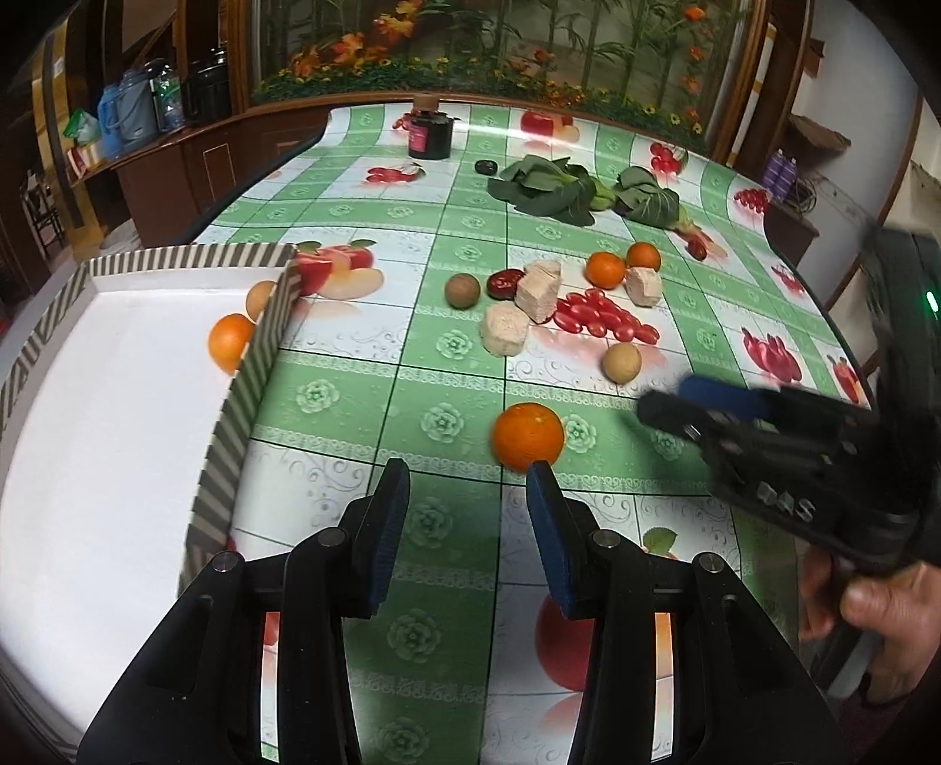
To set a cup at the far left of the pair in the image, next to which object should it go, the round brown fruit @ column 462, row 290 or the tan round fruit @ column 622, row 359? the round brown fruit
If the round brown fruit @ column 462, row 290 stays put and the tan round fruit @ column 622, row 359 is nudged so they separate, which way is the tan round fruit @ column 622, row 359 nudged, right or left, as the camera sees it? right
